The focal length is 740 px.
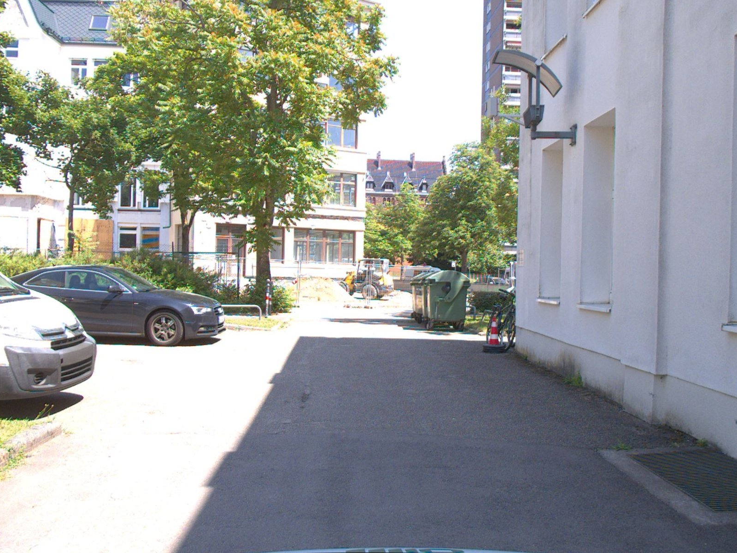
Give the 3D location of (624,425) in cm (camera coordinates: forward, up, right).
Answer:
(725, -138, 249)

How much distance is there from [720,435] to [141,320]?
10.0 metres

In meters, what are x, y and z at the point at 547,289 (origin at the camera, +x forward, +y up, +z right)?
(11.83, -0.19, 2.85)

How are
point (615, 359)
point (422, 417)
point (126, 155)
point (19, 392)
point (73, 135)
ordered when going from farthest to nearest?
point (126, 155)
point (73, 135)
point (615, 359)
point (422, 417)
point (19, 392)

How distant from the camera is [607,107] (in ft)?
29.4

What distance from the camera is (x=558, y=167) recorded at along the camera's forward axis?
11.8 m

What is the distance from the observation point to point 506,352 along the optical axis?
528 inches

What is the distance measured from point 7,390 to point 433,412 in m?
4.13

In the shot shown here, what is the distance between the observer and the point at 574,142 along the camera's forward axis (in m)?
10.2

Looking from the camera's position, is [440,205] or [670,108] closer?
[670,108]

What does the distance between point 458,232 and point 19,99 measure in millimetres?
47180

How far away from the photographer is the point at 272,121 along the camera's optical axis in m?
22.2

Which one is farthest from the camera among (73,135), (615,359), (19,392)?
(73,135)

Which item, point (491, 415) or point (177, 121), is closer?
point (491, 415)

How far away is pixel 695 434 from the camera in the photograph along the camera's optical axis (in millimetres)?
6701

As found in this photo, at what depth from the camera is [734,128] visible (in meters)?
6.11

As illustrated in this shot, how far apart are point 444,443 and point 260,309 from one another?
61.1 ft

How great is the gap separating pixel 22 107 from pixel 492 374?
17.3 meters

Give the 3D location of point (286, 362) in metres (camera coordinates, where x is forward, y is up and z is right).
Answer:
(11.72, -1.29, -1.30)

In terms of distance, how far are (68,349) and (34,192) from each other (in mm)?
48622

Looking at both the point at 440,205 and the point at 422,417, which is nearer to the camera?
the point at 422,417

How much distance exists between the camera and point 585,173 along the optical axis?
980cm

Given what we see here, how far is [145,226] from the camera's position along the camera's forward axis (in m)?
55.6
